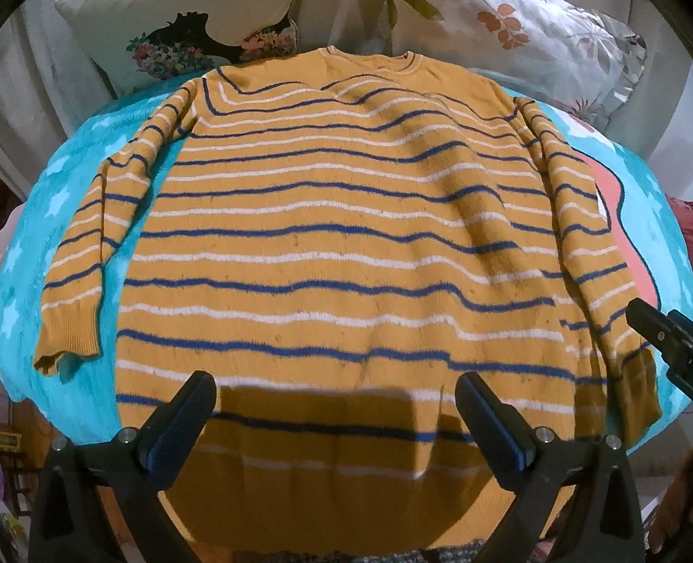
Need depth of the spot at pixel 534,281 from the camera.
The spot at pixel 534,281 has a depth from the camera of 13.2 centimetres.
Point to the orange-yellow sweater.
331,258
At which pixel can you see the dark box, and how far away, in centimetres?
There isn't a dark box in this view.
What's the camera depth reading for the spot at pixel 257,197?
The spot at pixel 257,197 has a depth from the camera of 17.1 centimetres.
